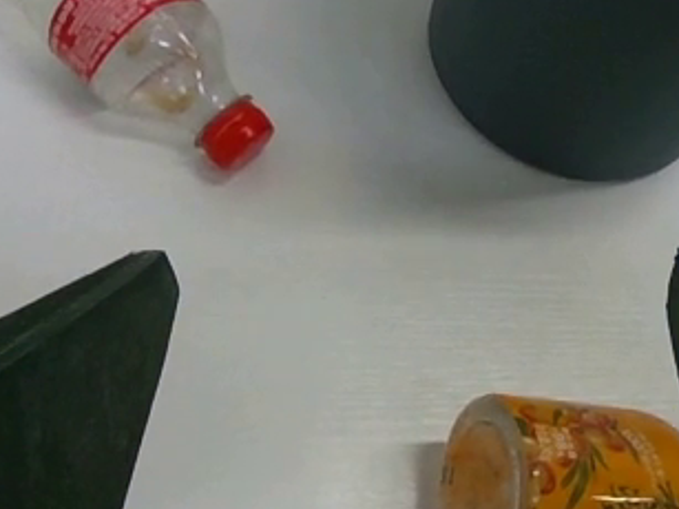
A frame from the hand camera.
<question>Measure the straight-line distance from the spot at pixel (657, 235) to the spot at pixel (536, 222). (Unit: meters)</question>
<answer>0.061 meters.</answer>
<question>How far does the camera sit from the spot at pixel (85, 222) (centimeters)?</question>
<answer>36.7 centimeters.</answer>
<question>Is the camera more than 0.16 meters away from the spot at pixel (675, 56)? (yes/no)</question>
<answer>Yes.</answer>
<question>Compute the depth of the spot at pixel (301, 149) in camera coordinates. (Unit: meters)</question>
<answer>0.395 meters.</answer>
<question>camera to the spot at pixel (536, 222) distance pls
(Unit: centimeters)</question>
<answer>39.2 centimeters.</answer>
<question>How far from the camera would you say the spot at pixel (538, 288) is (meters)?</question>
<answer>0.378 meters.</answer>
